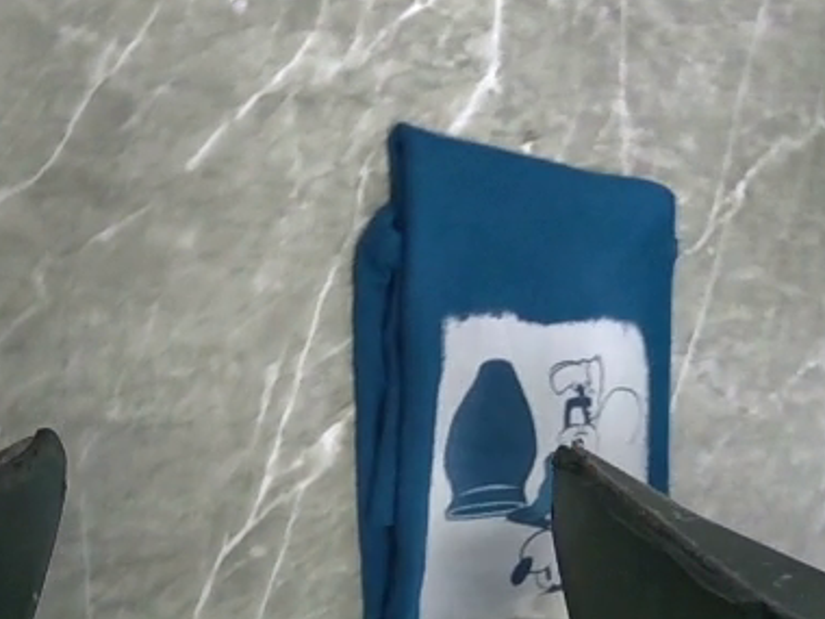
1. Is the blue cloth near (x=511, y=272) still farther away than 10 in along the line the tool tip is pointing? Yes or no?
No.
2. Does the blue cloth sit on the left-hand side of the gripper in this picture? Yes or no?
No.
